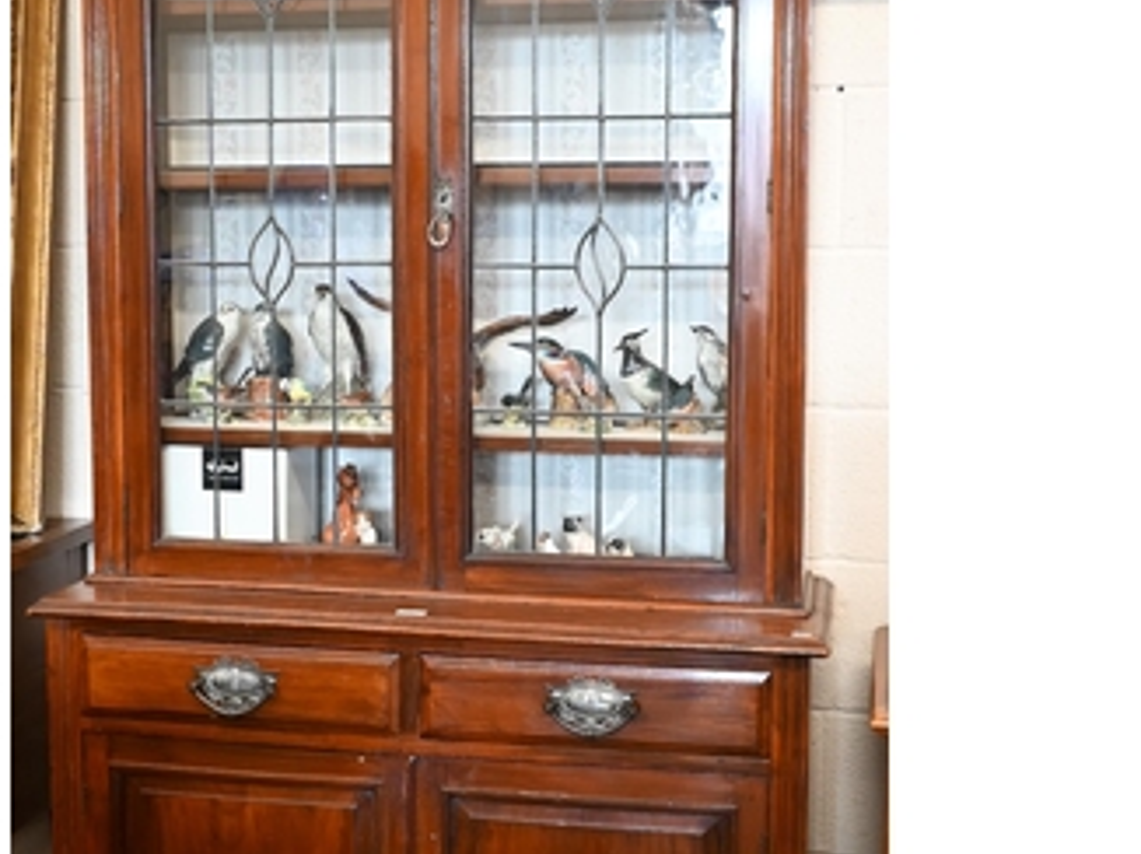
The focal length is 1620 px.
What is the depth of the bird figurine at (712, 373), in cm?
195.4
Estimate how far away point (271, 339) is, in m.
2.09
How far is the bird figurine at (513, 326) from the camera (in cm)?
200.4
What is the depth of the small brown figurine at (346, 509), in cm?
207.2
